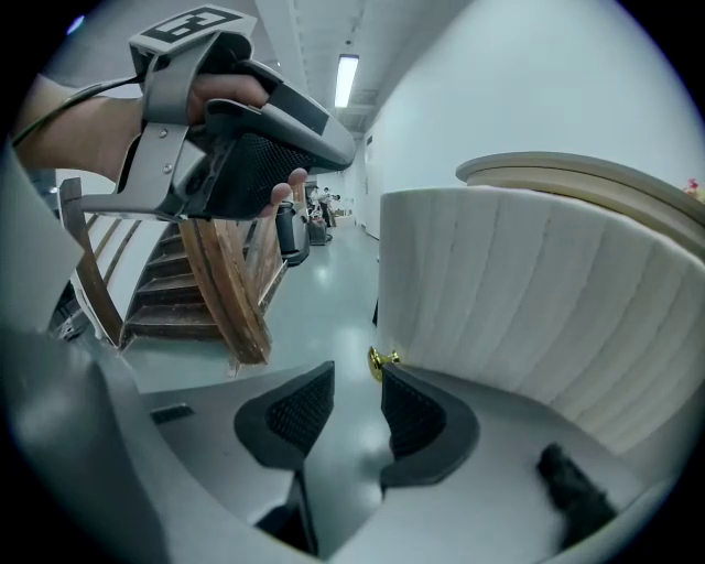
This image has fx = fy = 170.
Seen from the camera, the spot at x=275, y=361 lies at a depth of 75.0 centimetres.
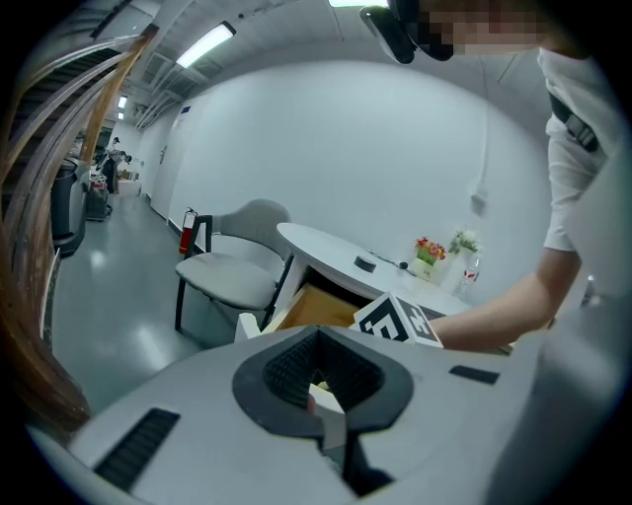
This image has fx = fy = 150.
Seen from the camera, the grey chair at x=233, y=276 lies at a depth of 62.3 centimetres.
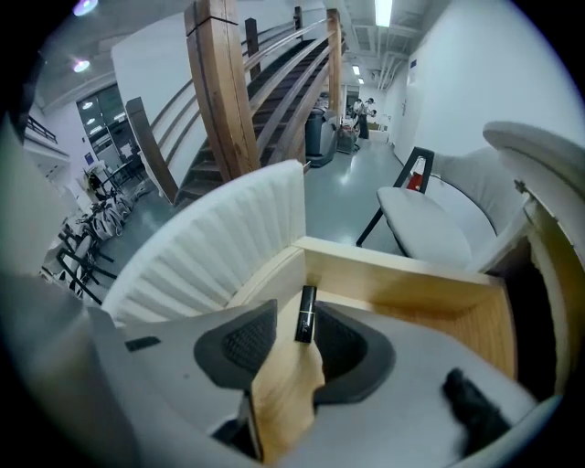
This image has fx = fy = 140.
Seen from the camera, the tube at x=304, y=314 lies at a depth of 16.2 centimetres.
